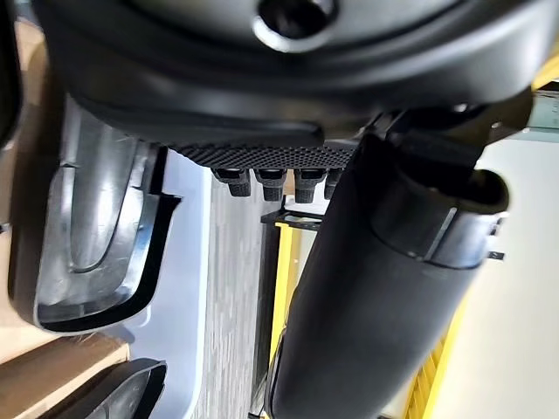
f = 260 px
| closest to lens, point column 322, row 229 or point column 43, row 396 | point column 322, row 229 |
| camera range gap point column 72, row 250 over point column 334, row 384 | 17.2 cm |
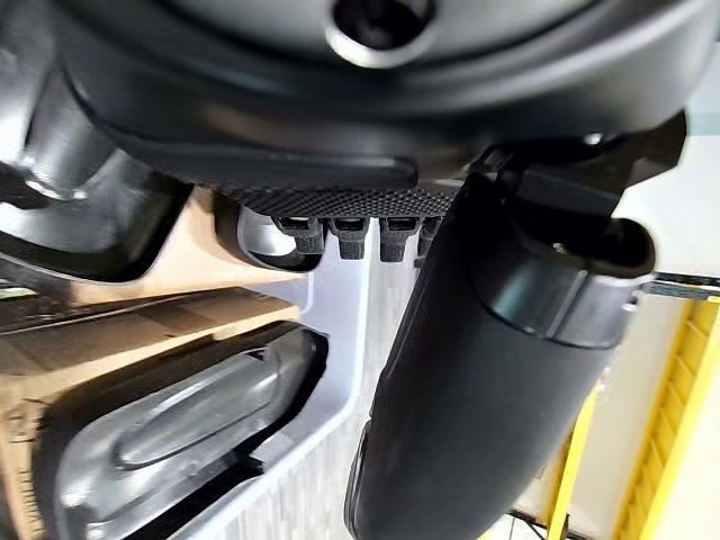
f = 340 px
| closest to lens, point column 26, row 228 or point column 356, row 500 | point column 356, row 500 |
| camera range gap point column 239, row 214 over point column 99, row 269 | 7.3 cm |
